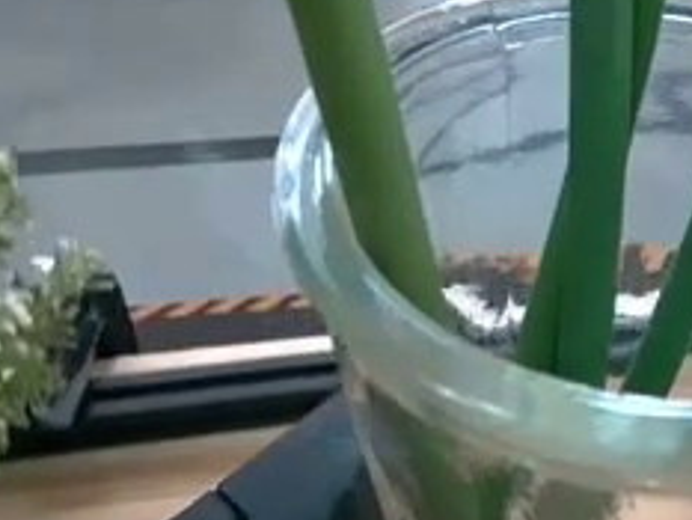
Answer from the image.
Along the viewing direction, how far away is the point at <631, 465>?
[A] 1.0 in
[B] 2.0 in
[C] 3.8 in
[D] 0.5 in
[B]
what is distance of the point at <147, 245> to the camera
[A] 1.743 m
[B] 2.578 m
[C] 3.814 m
[A]
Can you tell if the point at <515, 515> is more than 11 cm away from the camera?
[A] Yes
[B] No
[B]
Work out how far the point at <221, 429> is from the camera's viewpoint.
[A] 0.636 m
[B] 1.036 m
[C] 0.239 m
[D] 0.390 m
[D]
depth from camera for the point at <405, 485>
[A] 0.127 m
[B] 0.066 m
[B]
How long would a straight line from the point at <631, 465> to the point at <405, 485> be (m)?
0.020 m.
